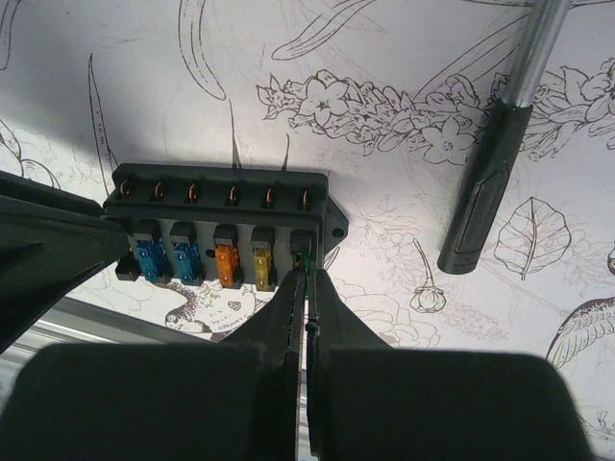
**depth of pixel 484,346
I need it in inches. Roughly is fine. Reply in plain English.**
The depth is 9 inches.

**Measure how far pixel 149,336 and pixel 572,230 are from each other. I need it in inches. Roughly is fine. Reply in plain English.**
Looks like 10 inches.

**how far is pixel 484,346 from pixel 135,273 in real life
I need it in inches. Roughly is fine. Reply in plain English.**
I get 8 inches.

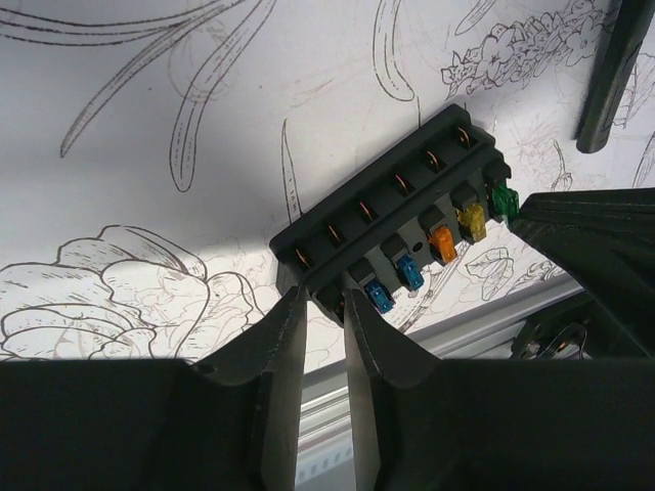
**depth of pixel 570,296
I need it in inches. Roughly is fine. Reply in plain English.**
The depth is 14 inches.

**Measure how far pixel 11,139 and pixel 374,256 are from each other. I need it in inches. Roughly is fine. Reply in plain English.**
Looks like 4 inches.

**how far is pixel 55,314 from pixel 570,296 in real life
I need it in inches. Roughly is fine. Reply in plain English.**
I get 15 inches.

